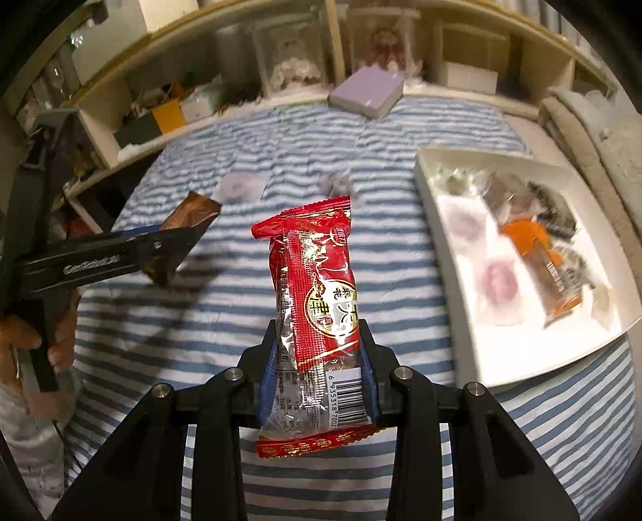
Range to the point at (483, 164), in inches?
about 10 in
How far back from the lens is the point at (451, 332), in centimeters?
about 18 cm
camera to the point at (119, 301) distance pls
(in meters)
about 0.22 m
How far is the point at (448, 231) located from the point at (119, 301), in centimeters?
about 36 cm
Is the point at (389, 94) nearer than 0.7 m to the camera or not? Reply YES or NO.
YES
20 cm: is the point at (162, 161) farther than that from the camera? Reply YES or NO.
YES
